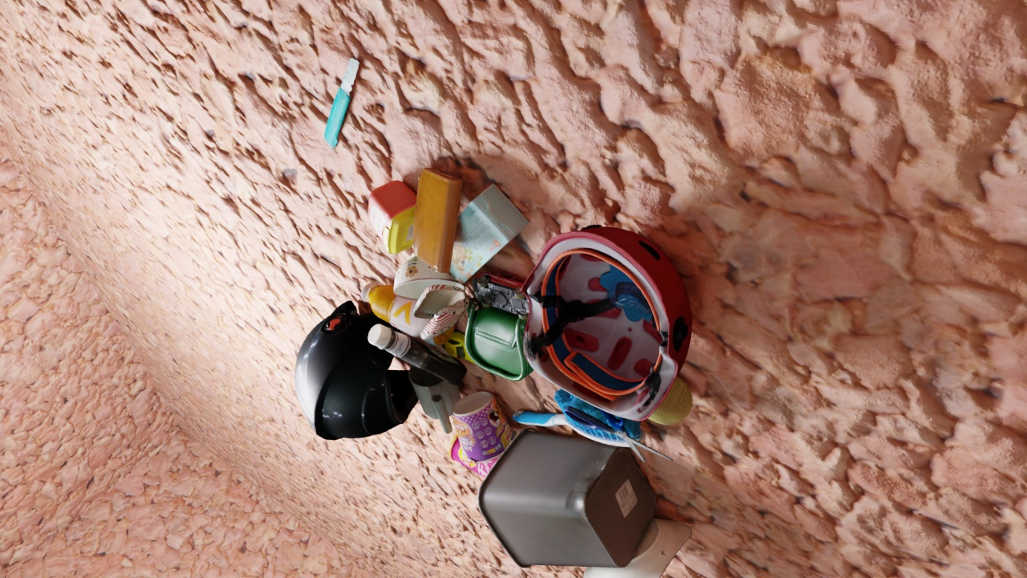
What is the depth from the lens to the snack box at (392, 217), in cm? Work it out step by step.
Opposite edges: (393, 180), (392, 254)
True size parallel to the image plane: about 11.3 cm
Size in the image = sqrt((393 - 392)^2 + (254 - 180)^2) = 74 px
Focal length: about 740 px
Depth = focal length * true size / size in the image = 740 * 11.3 / 74 = 113.0 cm
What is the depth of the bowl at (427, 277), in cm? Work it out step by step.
Opposite edges: (407, 259), (463, 289)
True size parallel to the image plane: about 10.0 cm
Size in the image = sqrt((463 - 407)^2 + (289 - 259)^2) = 64 px
Depth = focal length * true size / size in the image = 740 * 10.0 / 64 = 115.6 cm
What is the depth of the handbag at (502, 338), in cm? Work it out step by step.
Opposite edges: (498, 309), (498, 375)
True size parallel to the image plane: about 10.5 cm
Size in the image = 375 - 309 = 66 px
Depth = focal length * true size / size in the image = 740 * 10.5 / 66 = 117.7 cm
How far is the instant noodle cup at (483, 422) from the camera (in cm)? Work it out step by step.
Opposite edges: (463, 397), (497, 456)
True size parallel to the image plane: about 12.7 cm
Size in the image = sqrt((497 - 463)^2 + (456 - 397)^2) = 68 px
Depth = focal length * true size / size in the image = 740 * 12.7 / 68 = 138.2 cm
